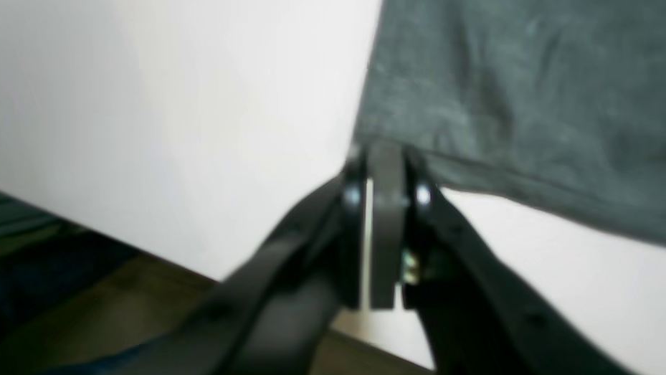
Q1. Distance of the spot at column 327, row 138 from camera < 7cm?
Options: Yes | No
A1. No

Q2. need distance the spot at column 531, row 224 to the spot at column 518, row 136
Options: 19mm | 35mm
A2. 35mm

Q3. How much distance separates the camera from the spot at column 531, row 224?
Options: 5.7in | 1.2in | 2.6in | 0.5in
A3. 5.7in

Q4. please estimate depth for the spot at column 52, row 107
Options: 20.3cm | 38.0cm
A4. 20.3cm

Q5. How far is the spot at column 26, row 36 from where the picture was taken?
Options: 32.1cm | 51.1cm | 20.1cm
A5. 20.1cm

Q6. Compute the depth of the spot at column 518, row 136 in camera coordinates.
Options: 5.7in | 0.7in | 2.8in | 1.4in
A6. 5.7in

